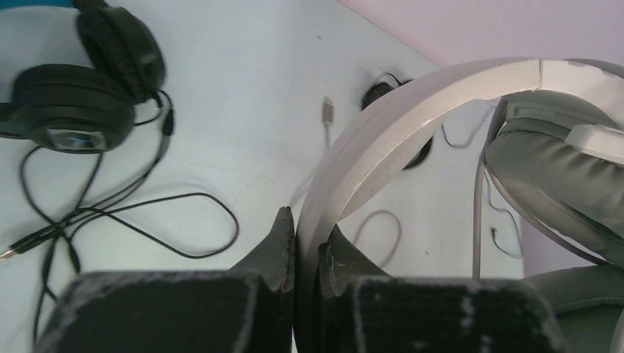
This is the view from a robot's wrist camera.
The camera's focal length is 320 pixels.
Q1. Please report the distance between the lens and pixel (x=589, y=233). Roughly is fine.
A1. 0.13 meters

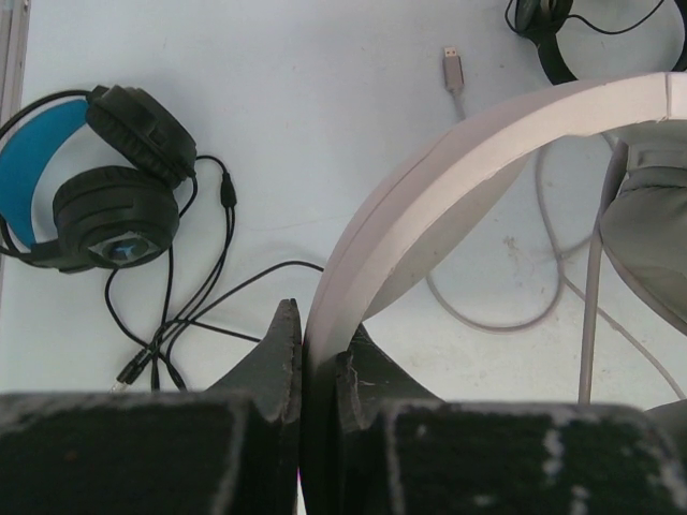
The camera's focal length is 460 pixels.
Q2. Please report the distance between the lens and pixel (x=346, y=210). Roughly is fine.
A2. 0.45 meters

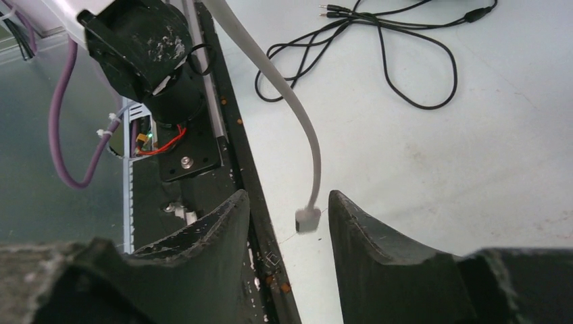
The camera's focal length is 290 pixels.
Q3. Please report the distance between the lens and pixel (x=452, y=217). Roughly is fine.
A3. 0.27 meters

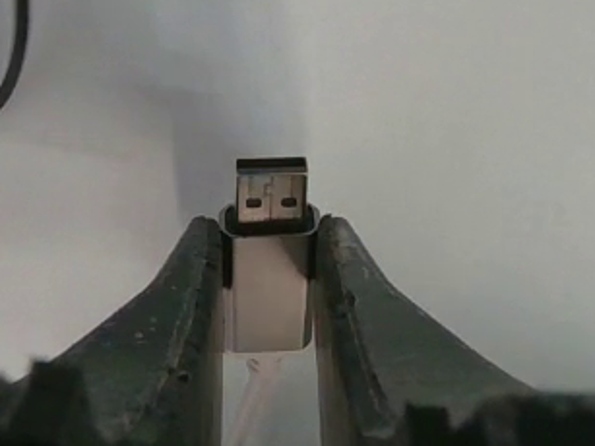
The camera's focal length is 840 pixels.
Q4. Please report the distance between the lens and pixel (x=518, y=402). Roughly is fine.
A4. 0.03 meters

